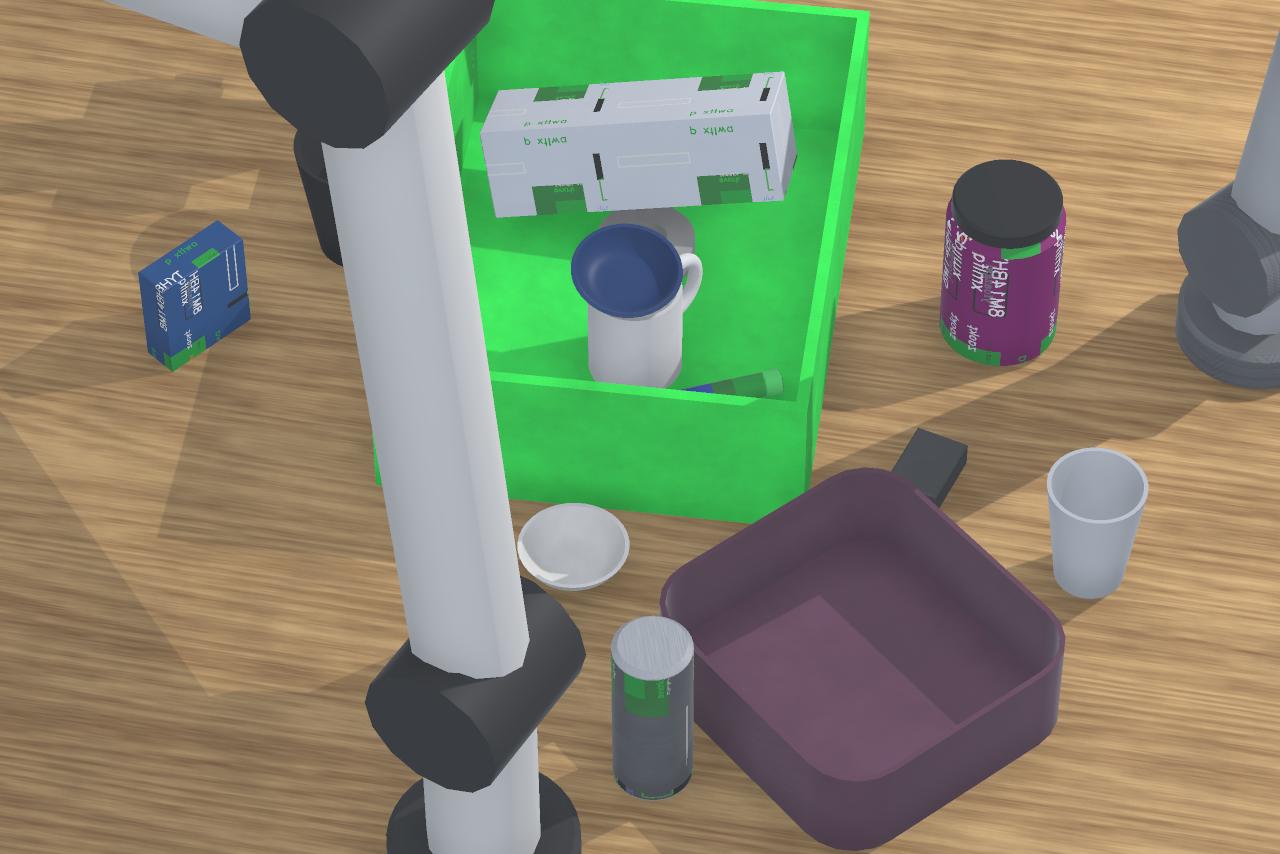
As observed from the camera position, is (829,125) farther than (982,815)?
Yes

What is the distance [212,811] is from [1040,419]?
66.1 cm

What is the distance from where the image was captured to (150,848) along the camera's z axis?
2.973m

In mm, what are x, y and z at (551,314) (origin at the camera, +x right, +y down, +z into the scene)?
(-64, -81, 3290)

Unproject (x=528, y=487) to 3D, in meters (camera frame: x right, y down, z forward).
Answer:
(-0.077, 0.042, 3.164)

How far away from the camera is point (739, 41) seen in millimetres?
3362

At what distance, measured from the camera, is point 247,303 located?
3.277 metres

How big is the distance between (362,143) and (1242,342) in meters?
0.983

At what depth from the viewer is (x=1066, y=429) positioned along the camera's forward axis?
321.7 centimetres

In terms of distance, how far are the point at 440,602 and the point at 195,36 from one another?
90.0cm

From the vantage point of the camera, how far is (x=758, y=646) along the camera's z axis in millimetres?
3081

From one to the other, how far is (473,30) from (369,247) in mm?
143

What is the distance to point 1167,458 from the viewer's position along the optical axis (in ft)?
10.493

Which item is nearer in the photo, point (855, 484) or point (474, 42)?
point (855, 484)

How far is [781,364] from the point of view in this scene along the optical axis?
3256 millimetres

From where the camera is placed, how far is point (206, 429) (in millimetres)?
3220
